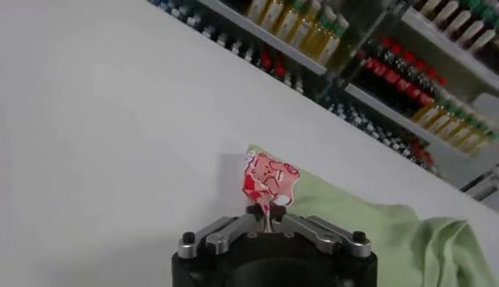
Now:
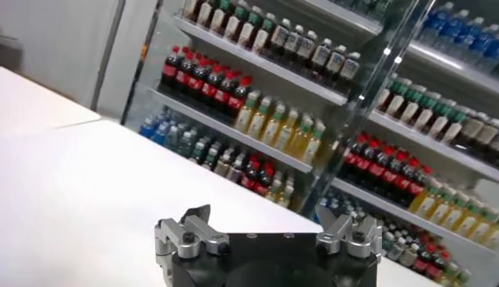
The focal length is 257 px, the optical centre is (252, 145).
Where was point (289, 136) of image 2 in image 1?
[307, 32]
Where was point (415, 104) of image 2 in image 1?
[456, 3]
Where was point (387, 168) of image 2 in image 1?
[403, 75]
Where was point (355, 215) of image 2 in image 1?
[360, 120]
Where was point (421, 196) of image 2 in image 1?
[427, 107]
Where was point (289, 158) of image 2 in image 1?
[305, 58]
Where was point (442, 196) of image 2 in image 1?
[446, 107]
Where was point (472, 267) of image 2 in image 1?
[449, 170]
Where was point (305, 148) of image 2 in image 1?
[322, 47]
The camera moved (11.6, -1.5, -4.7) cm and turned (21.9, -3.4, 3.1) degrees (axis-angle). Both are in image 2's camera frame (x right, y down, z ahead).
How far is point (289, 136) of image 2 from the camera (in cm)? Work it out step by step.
Same point in image 1: (307, 32)
Lens distortion: small
Without the rotation = (307, 32) rotated by (-21.9, 3.4, -3.1) degrees = (315, 133)
Parallax in x = 315 − 289 = 26 px
Pixels from centre = 315 − 252 = 63 px
Depth = (focal length × move right − pixels from centre × move ahead) / parallax = (257 × 11.6 − 63 × (-4.7)) / 26 = (2981.2 − (-296.1)) / 26 = 3277.3 / 26 = 126.1 cm
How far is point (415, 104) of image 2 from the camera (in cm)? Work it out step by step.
Same point in image 1: (456, 3)
Lens distortion: small
Without the rotation = (456, 3) rotated by (-21.9, 3.4, -3.1) degrees = (448, 100)
Parallax in x = 448 − 415 = 33 px
Pixels from centre = 448 − 252 = 196 px
Depth = (focal length × move right − pixels from centre × move ahead) / parallax = (257 × 11.6 − 196 × (-4.7)) / 33 = (2981.2 − (-921.2)) / 33 = 3902.4 / 33 = 118.3 cm
